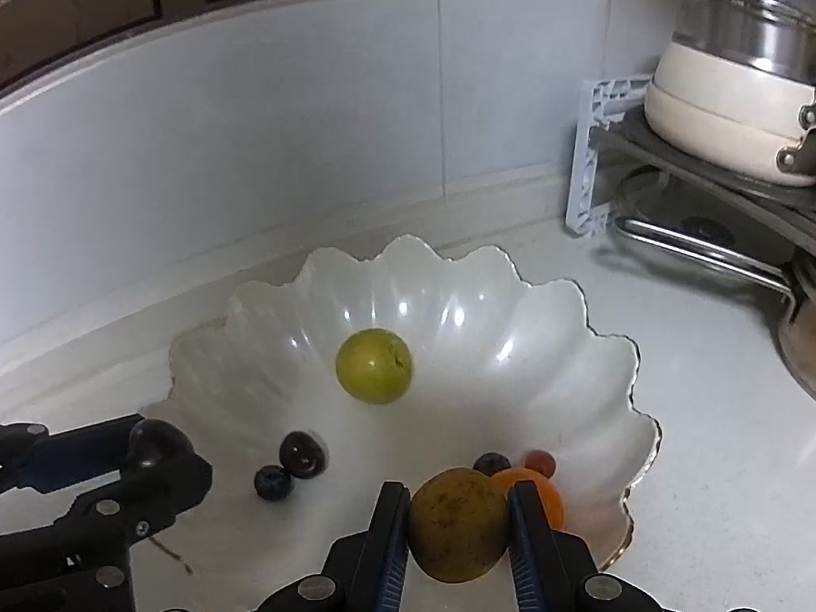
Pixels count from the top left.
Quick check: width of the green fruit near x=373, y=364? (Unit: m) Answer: 0.048m
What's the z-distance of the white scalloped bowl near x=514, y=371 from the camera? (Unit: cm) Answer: 32.2cm
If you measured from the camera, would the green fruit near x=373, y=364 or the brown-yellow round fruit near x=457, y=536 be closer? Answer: the brown-yellow round fruit
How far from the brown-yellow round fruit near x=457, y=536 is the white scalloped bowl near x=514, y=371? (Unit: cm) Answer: 22.5cm
